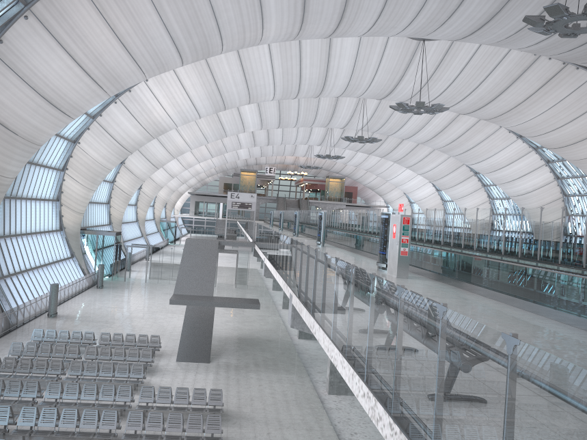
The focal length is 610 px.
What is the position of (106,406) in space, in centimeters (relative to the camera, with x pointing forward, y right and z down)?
(1832, -566, 563)

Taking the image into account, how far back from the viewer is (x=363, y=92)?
49.3m

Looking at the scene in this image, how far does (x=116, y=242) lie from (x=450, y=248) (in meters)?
37.3

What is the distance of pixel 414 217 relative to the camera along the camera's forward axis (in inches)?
996

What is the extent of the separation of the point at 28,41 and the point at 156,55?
5.93 m

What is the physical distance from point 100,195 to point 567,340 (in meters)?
54.7

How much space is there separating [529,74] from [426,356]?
44.6 metres

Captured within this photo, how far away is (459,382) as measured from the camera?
362 centimetres

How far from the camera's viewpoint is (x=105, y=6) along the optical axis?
24.3 metres

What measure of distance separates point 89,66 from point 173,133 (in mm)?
35149

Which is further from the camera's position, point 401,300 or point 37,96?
point 37,96

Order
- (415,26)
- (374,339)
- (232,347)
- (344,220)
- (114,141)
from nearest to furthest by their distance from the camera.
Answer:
(374,339)
(232,347)
(415,26)
(344,220)
(114,141)

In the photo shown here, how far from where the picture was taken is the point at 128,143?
150 feet

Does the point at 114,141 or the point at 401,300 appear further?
the point at 114,141

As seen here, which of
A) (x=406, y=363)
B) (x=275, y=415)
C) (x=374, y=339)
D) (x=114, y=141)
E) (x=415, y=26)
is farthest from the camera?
(x=114, y=141)

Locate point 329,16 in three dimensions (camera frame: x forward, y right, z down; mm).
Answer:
(29172, 1718, -9870)

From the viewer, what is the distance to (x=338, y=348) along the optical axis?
7347 millimetres

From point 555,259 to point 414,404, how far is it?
11243 millimetres

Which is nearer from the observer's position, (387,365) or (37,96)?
(387,365)

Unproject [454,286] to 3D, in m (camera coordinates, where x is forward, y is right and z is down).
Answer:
(16.08, 4.24, 1.75)

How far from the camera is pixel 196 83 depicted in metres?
43.1

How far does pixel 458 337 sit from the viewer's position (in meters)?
3.68

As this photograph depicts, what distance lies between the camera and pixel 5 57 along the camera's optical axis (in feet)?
79.4
